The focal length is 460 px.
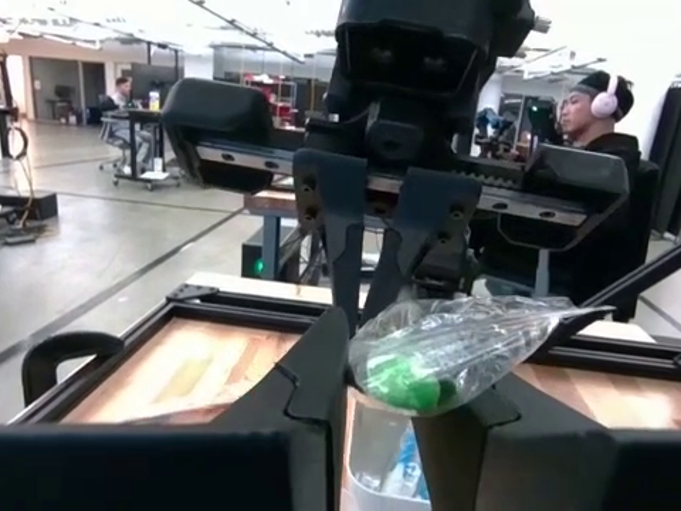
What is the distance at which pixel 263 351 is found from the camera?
1.937 ft

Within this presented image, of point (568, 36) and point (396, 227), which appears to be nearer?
point (396, 227)

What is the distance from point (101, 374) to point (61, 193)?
5.31 m

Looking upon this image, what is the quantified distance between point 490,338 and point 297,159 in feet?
0.38

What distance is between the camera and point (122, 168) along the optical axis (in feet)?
17.83

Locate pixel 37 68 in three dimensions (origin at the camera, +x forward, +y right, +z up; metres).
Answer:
(5.051, -3.384, 2.085)

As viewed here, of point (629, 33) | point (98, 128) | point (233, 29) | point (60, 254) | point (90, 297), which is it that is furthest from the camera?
point (98, 128)

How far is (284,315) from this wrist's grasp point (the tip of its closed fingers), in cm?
55.7

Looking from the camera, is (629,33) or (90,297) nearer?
(90,297)

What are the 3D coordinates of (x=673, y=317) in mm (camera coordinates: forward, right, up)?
(3057, 2217, -411)

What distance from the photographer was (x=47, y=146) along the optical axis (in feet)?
16.58

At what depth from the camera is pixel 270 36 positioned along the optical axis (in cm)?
476.2

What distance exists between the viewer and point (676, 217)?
4.33 meters

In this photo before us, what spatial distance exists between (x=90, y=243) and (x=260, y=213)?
2715 millimetres

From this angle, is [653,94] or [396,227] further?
[653,94]

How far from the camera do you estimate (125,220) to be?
443.3cm

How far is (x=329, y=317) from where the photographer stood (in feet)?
0.33

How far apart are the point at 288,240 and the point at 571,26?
148.70 inches

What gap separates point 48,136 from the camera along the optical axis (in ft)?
17.04

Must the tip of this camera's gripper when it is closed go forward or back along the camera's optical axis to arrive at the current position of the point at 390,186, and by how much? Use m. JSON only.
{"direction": "forward", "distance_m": 0.086}

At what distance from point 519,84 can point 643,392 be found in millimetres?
4458

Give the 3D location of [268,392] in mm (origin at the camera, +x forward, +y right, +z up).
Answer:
(67, -10, -20)

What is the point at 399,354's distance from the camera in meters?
0.08

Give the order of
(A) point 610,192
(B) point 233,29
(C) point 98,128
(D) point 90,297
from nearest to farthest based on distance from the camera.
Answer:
1. (A) point 610,192
2. (D) point 90,297
3. (B) point 233,29
4. (C) point 98,128

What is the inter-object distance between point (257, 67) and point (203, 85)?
17.018ft

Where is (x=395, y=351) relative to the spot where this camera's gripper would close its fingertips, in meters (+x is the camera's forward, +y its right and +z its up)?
(-0.027, 0.001, 0.003)

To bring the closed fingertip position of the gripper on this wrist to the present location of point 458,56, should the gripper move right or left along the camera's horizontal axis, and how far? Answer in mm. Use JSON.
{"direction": "right", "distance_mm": 32}
